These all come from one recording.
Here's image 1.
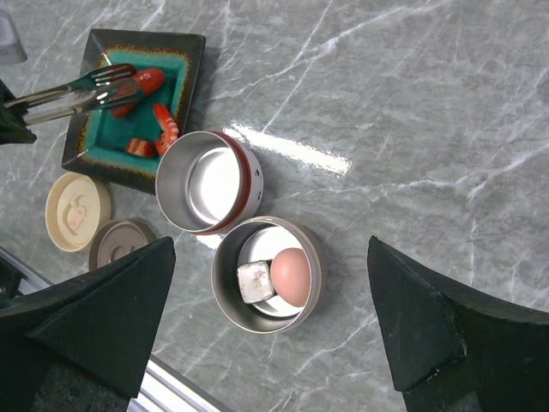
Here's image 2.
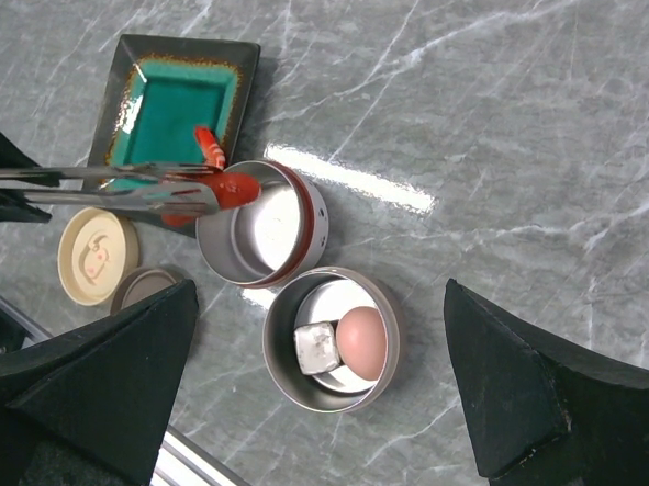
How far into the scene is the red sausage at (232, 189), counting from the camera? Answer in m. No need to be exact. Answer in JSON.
{"result_m": 0.31}

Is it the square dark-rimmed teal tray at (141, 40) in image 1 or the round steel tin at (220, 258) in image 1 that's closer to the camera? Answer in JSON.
{"result": "round steel tin"}

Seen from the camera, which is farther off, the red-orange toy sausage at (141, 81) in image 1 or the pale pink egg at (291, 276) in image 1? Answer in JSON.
{"result": "red-orange toy sausage"}

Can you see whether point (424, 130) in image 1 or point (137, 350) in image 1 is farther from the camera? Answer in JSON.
{"result": "point (424, 130) in image 1"}

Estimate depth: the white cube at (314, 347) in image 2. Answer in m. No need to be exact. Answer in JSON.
{"result_m": 0.37}

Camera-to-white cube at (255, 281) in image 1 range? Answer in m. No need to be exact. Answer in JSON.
{"result_m": 0.35}

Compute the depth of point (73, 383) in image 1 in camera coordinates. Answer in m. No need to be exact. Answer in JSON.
{"result_m": 0.08}

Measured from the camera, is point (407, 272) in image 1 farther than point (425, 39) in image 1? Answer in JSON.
{"result": false}

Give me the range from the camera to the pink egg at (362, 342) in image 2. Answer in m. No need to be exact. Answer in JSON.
{"result_m": 0.34}

